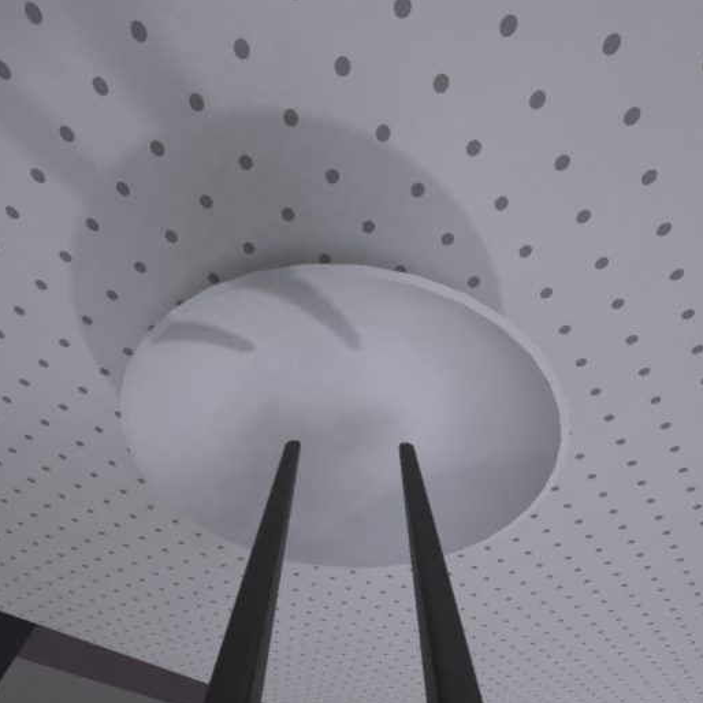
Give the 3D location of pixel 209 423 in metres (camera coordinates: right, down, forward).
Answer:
(-0.068, 0.035, 0.176)

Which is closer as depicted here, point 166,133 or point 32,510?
point 166,133

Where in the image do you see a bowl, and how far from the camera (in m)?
(346, 409), 0.177 m

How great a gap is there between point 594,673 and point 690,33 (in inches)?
21.35

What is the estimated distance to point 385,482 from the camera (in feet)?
0.673

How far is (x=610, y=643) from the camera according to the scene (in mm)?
331

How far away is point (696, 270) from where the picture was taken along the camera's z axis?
0.133 metres

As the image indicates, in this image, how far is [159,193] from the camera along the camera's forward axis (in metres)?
0.130

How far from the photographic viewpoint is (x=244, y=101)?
11.3 centimetres

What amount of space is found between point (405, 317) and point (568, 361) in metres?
0.080

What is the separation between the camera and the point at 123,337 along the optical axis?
166 millimetres

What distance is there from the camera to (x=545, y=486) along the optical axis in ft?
0.505

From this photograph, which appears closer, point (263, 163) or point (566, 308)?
point (263, 163)

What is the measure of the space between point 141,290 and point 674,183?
197 millimetres

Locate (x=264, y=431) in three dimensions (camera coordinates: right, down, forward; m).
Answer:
(-0.045, 0.042, 0.189)

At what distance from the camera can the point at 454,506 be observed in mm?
191

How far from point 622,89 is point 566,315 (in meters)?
0.074

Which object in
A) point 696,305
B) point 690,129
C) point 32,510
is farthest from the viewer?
point 32,510
